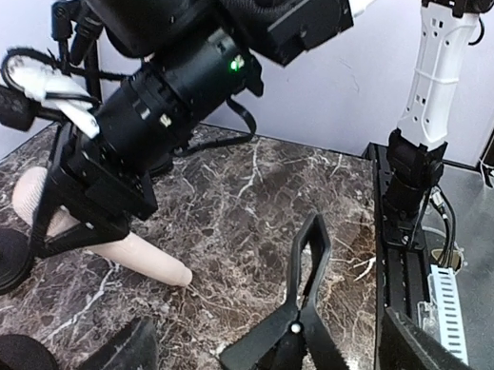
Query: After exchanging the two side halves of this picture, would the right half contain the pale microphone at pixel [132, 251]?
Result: yes
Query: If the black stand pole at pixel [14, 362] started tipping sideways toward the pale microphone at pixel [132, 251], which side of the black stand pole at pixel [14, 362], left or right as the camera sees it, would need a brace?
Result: right
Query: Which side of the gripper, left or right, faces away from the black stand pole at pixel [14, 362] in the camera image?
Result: right
